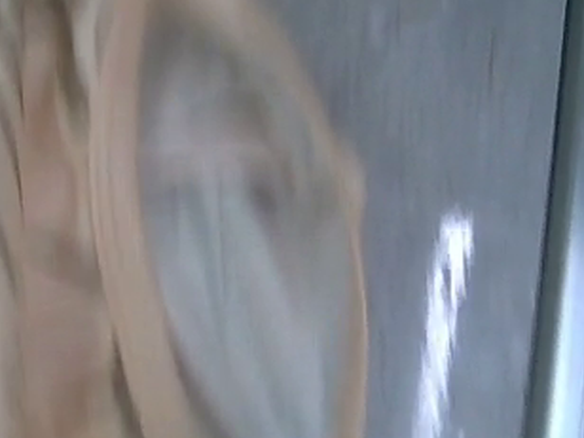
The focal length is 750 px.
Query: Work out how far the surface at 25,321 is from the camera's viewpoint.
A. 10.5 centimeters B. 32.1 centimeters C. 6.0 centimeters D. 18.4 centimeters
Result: D
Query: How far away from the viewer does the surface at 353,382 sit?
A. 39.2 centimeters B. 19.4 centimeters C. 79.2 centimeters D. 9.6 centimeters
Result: B
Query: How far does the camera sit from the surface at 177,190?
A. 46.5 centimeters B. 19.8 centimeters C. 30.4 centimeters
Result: B
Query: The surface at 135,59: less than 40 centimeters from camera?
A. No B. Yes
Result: B
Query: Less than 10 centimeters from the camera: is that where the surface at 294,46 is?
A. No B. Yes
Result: A
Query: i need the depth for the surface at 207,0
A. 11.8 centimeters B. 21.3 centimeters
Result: B
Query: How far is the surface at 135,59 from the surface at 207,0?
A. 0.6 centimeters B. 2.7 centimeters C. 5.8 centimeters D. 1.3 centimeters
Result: B
